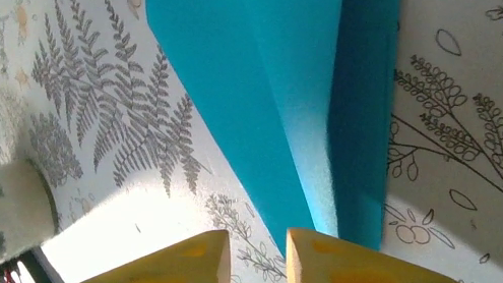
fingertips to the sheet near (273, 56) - 5.4 centimeters
